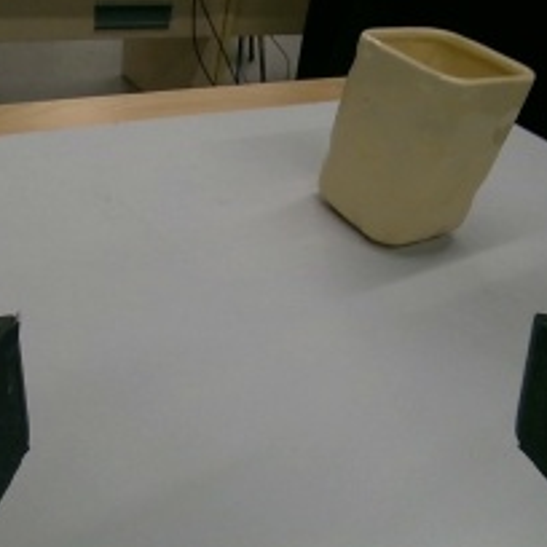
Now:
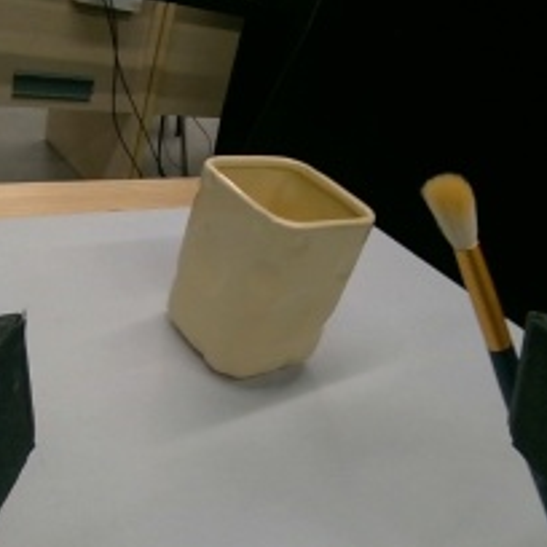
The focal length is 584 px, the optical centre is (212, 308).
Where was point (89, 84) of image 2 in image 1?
[168, 9]
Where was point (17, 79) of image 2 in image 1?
[98, 10]
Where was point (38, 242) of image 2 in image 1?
[184, 138]
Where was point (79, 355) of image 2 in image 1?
[245, 230]
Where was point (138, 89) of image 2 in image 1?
[216, 11]
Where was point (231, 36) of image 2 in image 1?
out of view
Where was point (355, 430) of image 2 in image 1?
[511, 290]
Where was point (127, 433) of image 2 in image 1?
[304, 291]
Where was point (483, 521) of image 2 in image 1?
out of view
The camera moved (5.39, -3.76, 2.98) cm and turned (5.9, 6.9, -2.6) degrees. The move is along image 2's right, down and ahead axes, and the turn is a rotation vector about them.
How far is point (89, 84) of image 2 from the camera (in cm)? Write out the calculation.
Same point in image 1: (168, 9)
Lens distortion: small
Corrected for the turn = (168, 9) rotated by (-5.9, -6.9, 2.6) degrees = (112, 74)
Shift in x = 112 - 89 = 23 px
Pixels from centre = 112 - 212 = -100 px
Depth = (focal length * move right - pixels from centre * move ahead) / shift = (584 * 5.39 - (-100) * 2.98) / 23 = (3147.76 - (-298)) / 23 = 3445.76 / 23 = 149.8 cm
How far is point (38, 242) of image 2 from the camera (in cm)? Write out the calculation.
Same point in image 1: (184, 138)
Lens distortion: small
Corrected for the turn = (184, 138) rotated by (-5.9, -6.9, 2.6) degrees = (121, 197)
Shift in x = 121 - 38 = 83 px
Pixels from centre = 121 - 212 = -91 px
Depth = (focal length * move right - pixels from centre * move ahead) / shift = (584 * 5.39 - (-91) * 2.98) / 83 = (3147.76 - (-271.18)) / 83 = 3418.94 / 83 = 41.2 cm
